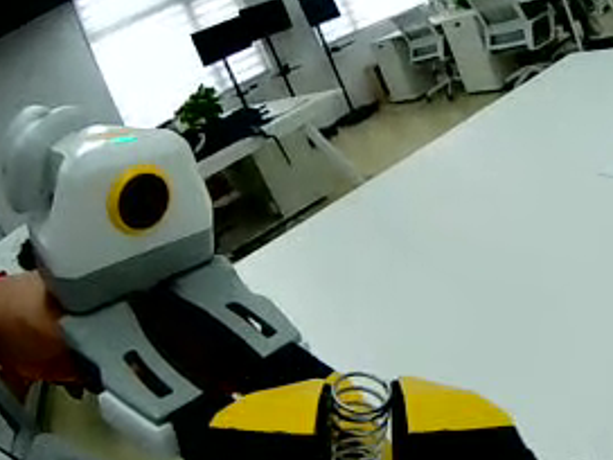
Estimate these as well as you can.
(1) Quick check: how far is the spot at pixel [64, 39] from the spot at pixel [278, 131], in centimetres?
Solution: 304.7 cm.
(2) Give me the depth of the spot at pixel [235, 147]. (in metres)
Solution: 2.231 m.
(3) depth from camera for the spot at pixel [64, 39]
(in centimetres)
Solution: 390.0 cm.
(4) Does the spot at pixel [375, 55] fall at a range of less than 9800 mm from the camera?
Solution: Yes.
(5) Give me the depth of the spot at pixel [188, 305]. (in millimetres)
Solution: 202 mm.
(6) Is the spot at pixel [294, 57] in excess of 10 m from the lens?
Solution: No.
